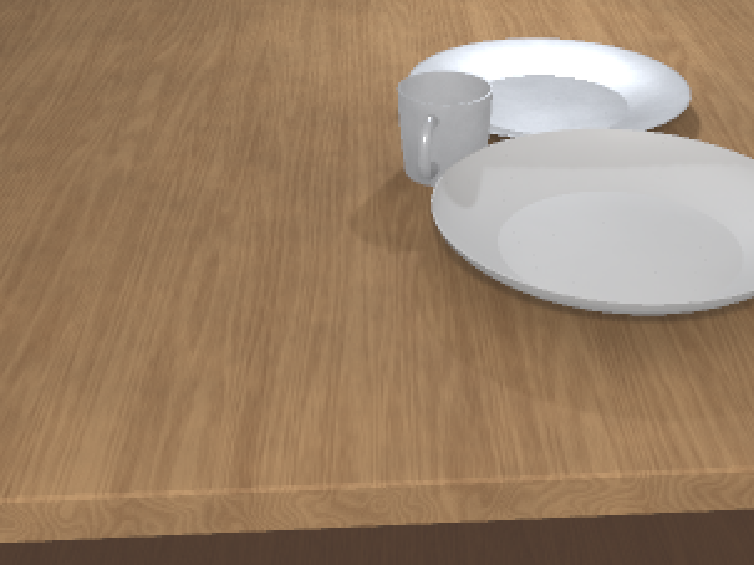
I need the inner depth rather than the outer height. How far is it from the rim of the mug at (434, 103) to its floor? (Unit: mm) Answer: 64
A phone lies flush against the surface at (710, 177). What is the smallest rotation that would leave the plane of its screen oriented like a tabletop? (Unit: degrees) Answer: 32
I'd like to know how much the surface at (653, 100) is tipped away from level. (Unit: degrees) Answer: 20
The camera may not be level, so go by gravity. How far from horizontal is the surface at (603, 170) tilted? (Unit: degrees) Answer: 28
